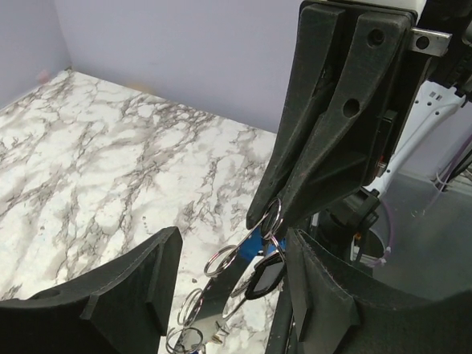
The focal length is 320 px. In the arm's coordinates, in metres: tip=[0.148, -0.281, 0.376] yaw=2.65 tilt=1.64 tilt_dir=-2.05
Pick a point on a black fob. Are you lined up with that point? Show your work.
Black fob: pixel (266, 274)
Where the gripper would land if it went straight down: (227, 260)
Gap right in the image ≈ 0.022 m
Gap up in the image ≈ 0.001 m
Image right, in the arm's axes = (cos(yaw), sin(yaw)) = (cos(2.65), sin(2.65)) = (-0.882, 0.472)
Image up, in the arm's axes = (-sin(yaw), cos(yaw)) = (-0.472, -0.882)
Move = gap right * image right + gap up * image up = 0.022 * (-0.882, 0.472) + 0.001 * (-0.472, -0.882) = (-0.020, 0.010) m
New position = tip + move = (0.148, -0.281) + (-0.020, 0.010) = (0.128, -0.271) m
Distance to move = sqrt((-0.020)^2 + 0.010^2) = 0.022 m
Lined up (within 0.02 m)? 0.022 >= 0.02, so no
